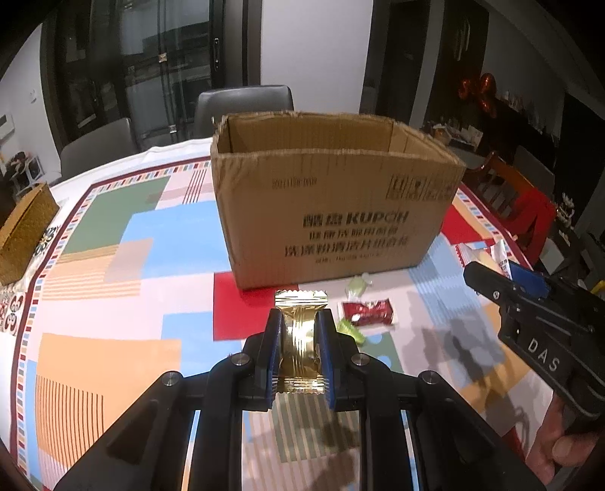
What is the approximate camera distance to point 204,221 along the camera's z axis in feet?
1.063

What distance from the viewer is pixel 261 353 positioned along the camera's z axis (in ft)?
0.256

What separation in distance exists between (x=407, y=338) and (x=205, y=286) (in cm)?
23.3

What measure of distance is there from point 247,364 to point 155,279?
0.244 metres

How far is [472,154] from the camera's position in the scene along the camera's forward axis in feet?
5.896

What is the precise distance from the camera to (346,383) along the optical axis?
2.65 inches

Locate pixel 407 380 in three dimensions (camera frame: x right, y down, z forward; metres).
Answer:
(0.038, 0.044, 0.068)

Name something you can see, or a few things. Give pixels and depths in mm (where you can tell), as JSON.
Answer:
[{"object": "red packet", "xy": [367, 312], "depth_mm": 222}, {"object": "woven box", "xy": [24, 235]}, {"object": "pale green sweet", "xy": [357, 288], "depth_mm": 251}, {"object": "patterned tablecloth", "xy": [113, 287], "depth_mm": 237}, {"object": "open cardboard box", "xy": [332, 211], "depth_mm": 187}, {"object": "gold-wrapped snack", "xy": [301, 331], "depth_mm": 112}]

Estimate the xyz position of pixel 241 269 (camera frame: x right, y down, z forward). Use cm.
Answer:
(-5.6, 1.2, 21.8)

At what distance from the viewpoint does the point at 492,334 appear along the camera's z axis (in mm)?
216

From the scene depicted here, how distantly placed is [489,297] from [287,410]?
7.16 inches

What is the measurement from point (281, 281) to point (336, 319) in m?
0.071

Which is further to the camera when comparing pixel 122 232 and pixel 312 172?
pixel 122 232

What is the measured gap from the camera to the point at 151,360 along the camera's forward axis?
187 millimetres

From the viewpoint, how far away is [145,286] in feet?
0.799

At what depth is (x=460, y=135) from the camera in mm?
1750

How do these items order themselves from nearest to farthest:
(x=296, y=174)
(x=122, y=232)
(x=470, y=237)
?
(x=296, y=174) → (x=122, y=232) → (x=470, y=237)

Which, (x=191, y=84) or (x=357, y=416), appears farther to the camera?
(x=191, y=84)
